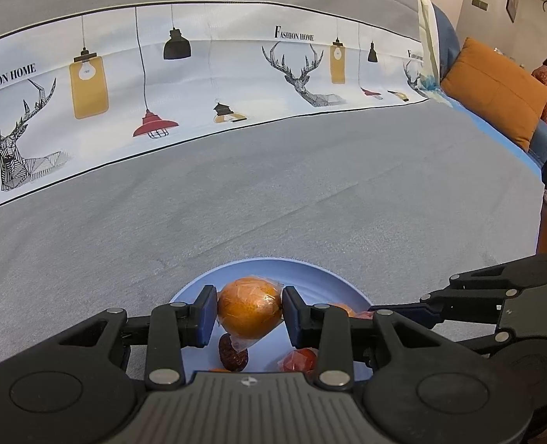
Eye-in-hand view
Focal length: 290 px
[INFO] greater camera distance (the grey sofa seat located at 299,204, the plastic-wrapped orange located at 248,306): The grey sofa seat.
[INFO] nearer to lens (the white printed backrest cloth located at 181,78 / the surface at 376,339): The surface at 376,339.
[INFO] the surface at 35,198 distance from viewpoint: 29 centimeters.
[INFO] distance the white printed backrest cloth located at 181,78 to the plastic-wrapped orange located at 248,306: 48 centimeters.
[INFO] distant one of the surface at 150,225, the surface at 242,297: The surface at 150,225.
